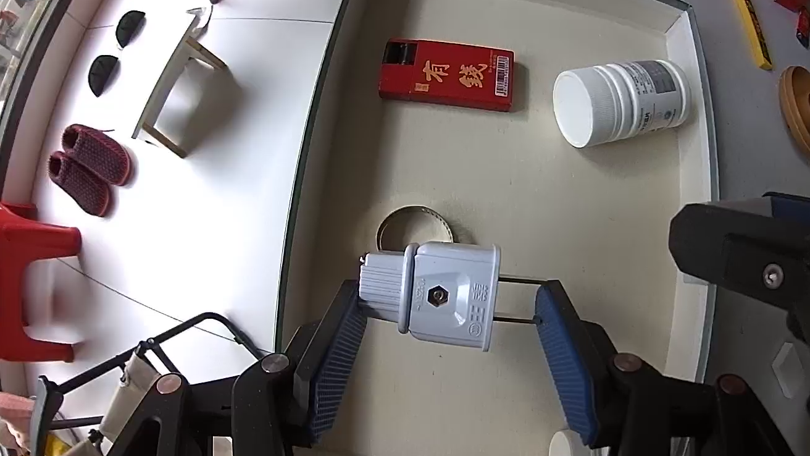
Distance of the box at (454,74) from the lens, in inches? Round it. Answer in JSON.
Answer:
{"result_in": 7}
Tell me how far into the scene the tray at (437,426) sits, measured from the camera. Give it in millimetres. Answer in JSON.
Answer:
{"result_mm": 165}
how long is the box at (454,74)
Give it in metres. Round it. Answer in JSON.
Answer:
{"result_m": 0.07}
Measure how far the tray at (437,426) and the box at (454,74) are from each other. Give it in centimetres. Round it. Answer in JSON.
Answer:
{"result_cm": 18}
